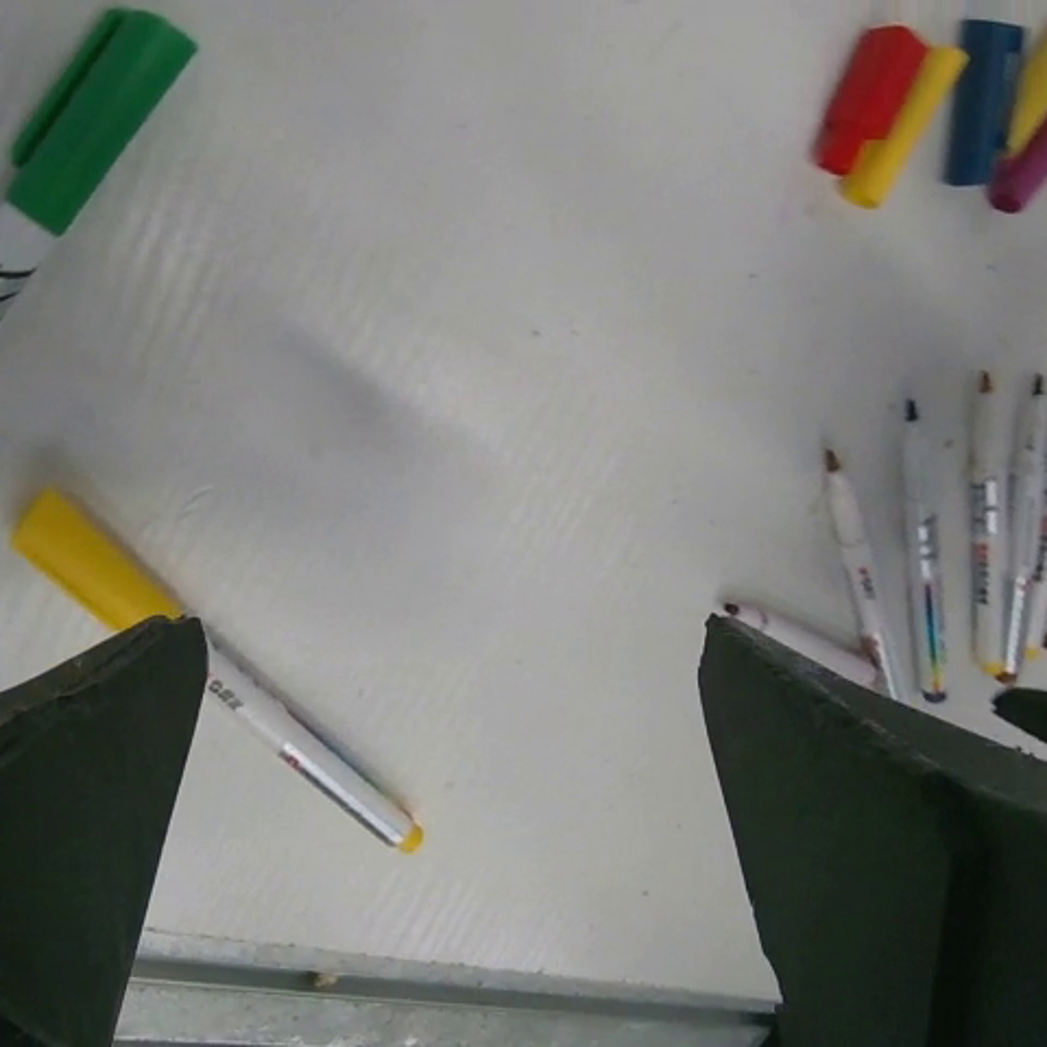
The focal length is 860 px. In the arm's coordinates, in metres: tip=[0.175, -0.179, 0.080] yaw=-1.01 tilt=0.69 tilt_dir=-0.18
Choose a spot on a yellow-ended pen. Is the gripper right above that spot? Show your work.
Yellow-ended pen: pixel (64, 544)
Spot straight below the gripper: (320, 520)
Gap right in the image ≈ -0.055 m
Gap up in the image ≈ 0.006 m, after correcting for the viewing angle (in raw pixels, the point is below the landing spot)
Image right, in the arm's axes = (cos(yaw), sin(yaw)) = (cos(-1.01), sin(-1.01)) = (0.532, -0.847)
Image up, in the arm's axes = (-sin(yaw), cos(yaw)) = (0.847, 0.532)
Move = gap right × image right + gap up × image up = -0.055 × (0.532, -0.847) + 0.006 × (0.847, 0.532) = (-0.024, 0.050) m
New position = tip + move = (0.175, -0.179) + (-0.024, 0.050) = (0.151, -0.129) m
Distance to move = √((-0.024)² + 0.050²) = 0.055 m
Lined up (within 0.02 m)? 0.055 ≥ 0.02, so no
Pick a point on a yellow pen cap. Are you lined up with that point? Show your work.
Yellow pen cap: pixel (884, 158)
Spot straight below the gripper: (320, 520)
Gap right in the image ≈ 0.152 m
Gap up in the image ≈ 0.080 m
Image right, in the arm's axes = (cos(yaw), sin(yaw)) = (cos(-1.01), sin(-1.01)) = (0.532, -0.847)
Image up, in the arm's axes = (-sin(yaw), cos(yaw)) = (0.847, 0.532)
Move = gap right × image right + gap up × image up = 0.152 × (0.532, -0.847) + 0.080 × (0.847, 0.532) = (0.149, -0.086) m
New position = tip + move = (0.175, -0.179) + (0.149, -0.086) = (0.324, -0.265) m
Distance to move = √(0.149² + (-0.086)²) = 0.172 m
Lined up (within 0.02 m)? 0.172 ≥ 0.02, so no
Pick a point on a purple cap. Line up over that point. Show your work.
Purple cap: pixel (1019, 179)
Spot straight below the gripper: (320, 520)
Gap right in the image ≈ 0.211 m
Gap up in the image ≈ 0.075 m
Image right, in the arm's axes = (cos(yaw), sin(yaw)) = (cos(-1.01), sin(-1.01)) = (0.532, -0.847)
Image up, in the arm's axes = (-sin(yaw), cos(yaw)) = (0.847, 0.532)
Move = gap right × image right + gap up × image up = 0.211 × (0.532, -0.847) + 0.075 × (0.847, 0.532) = (0.176, -0.139) m
New position = tip + move = (0.175, -0.179) + (0.176, -0.139) = (0.351, -0.318) m
Distance to move = √(0.176² + (-0.139)²) = 0.224 m
Already lined up (within 0.02 m)? 0.224 ≥ 0.02, so no
